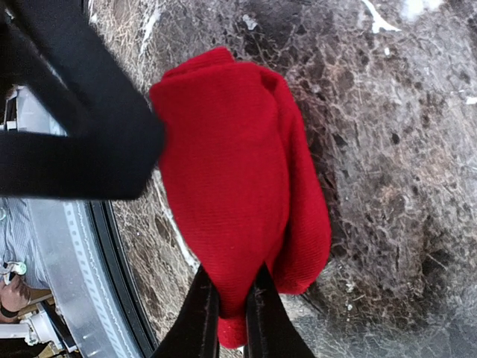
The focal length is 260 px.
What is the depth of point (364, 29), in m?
0.061
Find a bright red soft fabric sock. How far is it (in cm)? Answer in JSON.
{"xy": [246, 197], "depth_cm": 6.0}
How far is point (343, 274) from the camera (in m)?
0.077
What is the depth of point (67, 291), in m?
0.338
